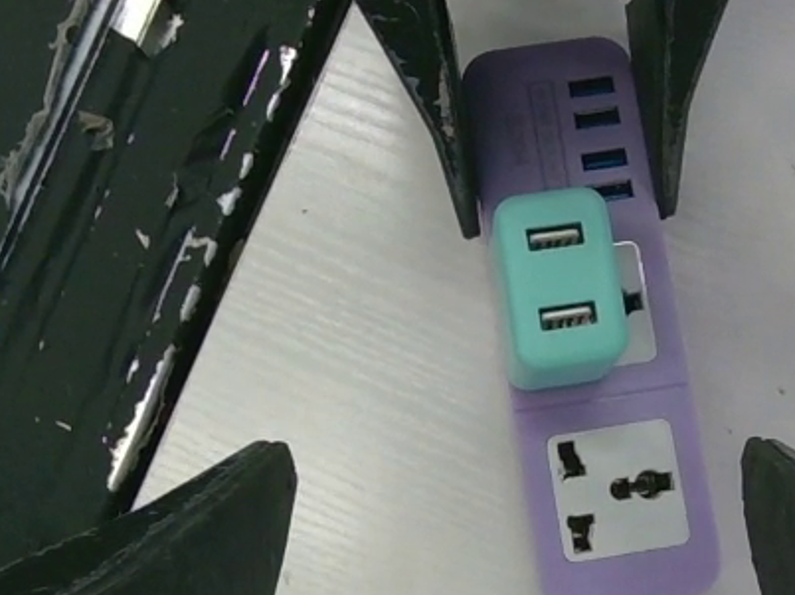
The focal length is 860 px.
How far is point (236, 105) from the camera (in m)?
0.269
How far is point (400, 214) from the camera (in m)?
0.268
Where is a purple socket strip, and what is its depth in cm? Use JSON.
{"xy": [546, 89], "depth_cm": 23.9}
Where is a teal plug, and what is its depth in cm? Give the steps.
Pixel: (552, 232)
Endpoints: (547, 193), (572, 383)
Apparent size = √((572 - 547)² + (383 - 193)²) = 192 px
Actual size ≈ 4.2 cm
Depth = focal length · actual size / apparent size = 860 · 4.2 / 192 = 18.8 cm
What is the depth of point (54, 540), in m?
0.257
